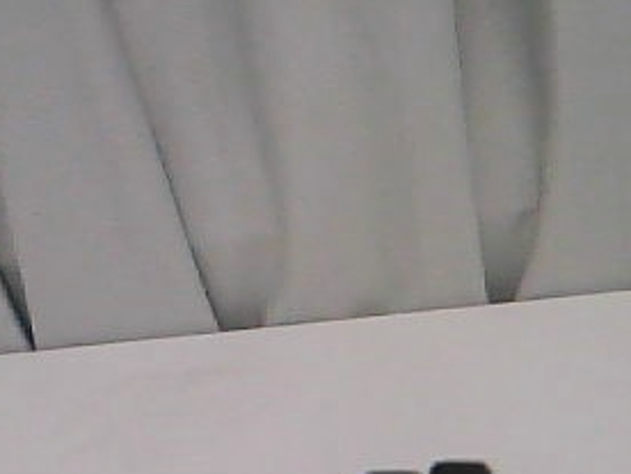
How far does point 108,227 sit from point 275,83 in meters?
0.13

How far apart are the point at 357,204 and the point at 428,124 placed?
0.214 feet

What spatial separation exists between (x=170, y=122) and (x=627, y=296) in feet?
0.96

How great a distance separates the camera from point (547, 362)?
609mm

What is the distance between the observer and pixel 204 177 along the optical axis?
671 mm

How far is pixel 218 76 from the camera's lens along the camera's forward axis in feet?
2.12

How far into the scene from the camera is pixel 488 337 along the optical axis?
25.46 inches

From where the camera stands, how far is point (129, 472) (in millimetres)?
566

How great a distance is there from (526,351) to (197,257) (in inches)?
8.23

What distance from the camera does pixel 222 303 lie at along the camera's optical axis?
0.71 meters

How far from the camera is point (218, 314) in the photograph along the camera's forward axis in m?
0.71

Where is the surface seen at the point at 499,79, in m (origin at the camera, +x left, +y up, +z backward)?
(-0.106, 0.091, -0.640)

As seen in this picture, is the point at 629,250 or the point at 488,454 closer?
the point at 488,454

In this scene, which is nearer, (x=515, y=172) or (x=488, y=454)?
(x=488, y=454)

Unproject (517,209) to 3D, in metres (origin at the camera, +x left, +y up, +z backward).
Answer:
(-0.122, 0.017, -0.672)

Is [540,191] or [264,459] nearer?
[264,459]

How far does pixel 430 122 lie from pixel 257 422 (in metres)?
0.19

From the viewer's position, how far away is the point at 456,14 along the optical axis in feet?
2.04

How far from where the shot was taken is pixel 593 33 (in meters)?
0.61

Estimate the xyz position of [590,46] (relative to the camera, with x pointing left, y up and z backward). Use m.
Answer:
(-0.152, 0.105, -0.612)

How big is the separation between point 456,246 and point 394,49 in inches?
5.02
